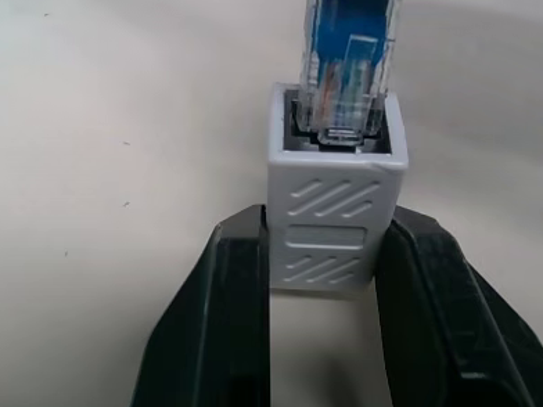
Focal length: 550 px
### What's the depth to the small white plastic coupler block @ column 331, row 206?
8.5 cm

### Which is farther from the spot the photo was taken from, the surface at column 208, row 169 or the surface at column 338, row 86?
the surface at column 208, row 169

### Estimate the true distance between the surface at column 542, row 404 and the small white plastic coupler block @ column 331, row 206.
3.9 cm

